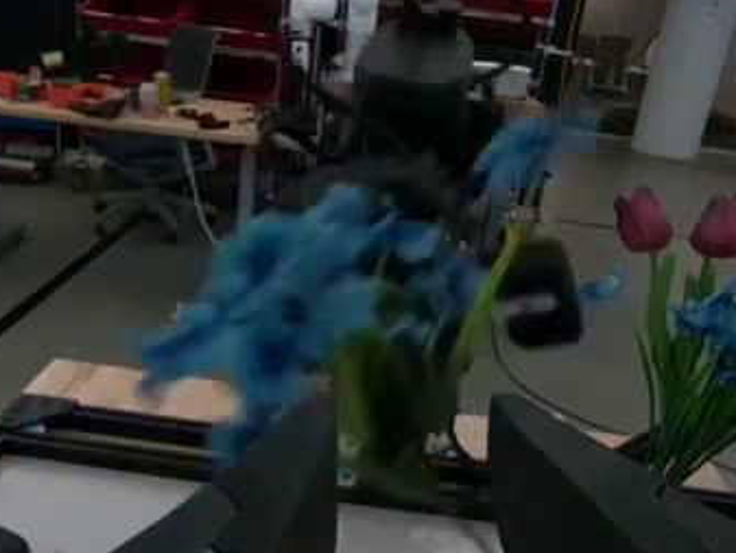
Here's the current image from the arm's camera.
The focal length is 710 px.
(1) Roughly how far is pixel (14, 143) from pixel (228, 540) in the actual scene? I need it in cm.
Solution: I get 531.3 cm.
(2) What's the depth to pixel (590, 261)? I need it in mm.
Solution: Approximately 4084 mm.
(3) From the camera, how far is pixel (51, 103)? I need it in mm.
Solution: Around 2753 mm.
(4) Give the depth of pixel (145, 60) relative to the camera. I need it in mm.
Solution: The camera is 3653 mm from pixel (145, 60).
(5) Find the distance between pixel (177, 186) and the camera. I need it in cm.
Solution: 371.1 cm or so.
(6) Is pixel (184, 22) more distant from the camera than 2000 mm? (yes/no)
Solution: Yes.
